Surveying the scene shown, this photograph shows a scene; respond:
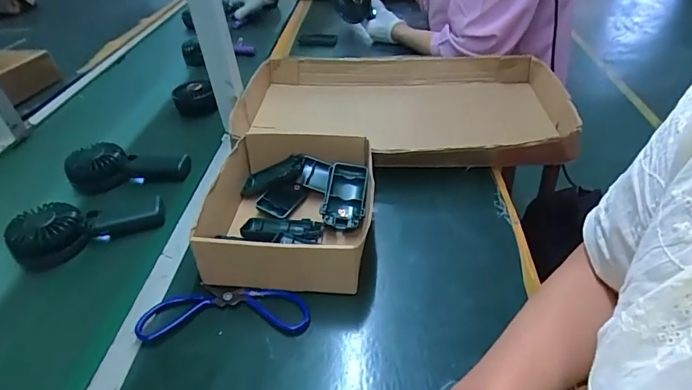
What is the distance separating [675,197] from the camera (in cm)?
24.8

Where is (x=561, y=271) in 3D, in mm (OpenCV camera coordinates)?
(203, 72, 410)

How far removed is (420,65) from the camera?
0.827 m

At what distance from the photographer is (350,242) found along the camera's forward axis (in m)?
0.530

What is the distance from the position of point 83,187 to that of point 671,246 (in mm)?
701

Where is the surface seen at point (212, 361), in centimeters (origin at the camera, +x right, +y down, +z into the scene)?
(-12.7, 15.9, 41.6)

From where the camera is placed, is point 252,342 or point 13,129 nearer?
point 252,342

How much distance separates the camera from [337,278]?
1.480 feet

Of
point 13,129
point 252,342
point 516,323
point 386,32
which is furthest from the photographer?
point 386,32

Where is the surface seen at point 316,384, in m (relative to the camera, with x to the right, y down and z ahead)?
(-0.026, 0.170, 0.393)

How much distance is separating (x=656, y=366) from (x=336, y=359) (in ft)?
0.851

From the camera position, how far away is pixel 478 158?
60.4 centimetres

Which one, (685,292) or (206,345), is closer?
(685,292)

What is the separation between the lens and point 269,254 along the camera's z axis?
433 millimetres

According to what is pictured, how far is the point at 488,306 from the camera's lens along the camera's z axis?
1.472 feet

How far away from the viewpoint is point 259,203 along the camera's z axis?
556 millimetres

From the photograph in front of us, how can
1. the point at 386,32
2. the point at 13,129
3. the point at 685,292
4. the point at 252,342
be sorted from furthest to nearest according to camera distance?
the point at 386,32 → the point at 13,129 → the point at 252,342 → the point at 685,292

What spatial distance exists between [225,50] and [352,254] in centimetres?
41.3

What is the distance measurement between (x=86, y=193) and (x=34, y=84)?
58.8 centimetres

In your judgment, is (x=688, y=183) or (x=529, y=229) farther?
(x=529, y=229)

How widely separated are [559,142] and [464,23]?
35.8cm

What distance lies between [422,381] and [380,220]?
0.206 meters

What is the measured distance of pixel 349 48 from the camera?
1067mm
